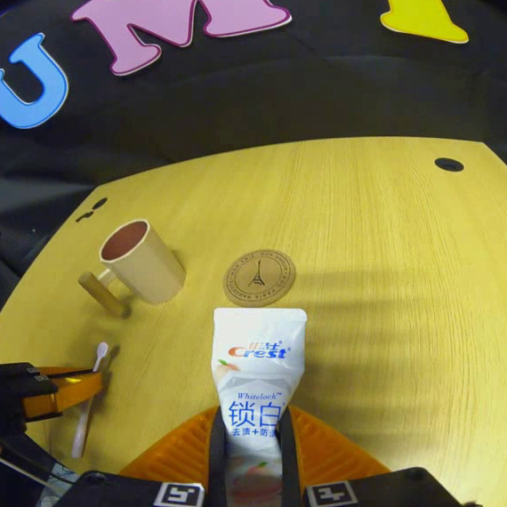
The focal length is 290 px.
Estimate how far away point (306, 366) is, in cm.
25.7
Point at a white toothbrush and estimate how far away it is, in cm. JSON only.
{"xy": [103, 347], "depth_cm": 32.9}
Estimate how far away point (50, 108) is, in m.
0.43
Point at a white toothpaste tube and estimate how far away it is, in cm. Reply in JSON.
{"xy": [258, 333], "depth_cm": 13.7}
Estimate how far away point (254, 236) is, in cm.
39.5
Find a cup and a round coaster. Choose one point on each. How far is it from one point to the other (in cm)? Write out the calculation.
Cup: at (139, 262), depth ≈ 31.6 cm
Round coaster: at (261, 273), depth ≈ 34.4 cm
Gap in the image plane ≈ 14.3 cm
Depth gap = 34.4 - 31.6 = 2.8 cm
Straight-line distance = √(gap in the image plane² + depth gap²) = √(14.3² + 2.8²) = 14.6 cm
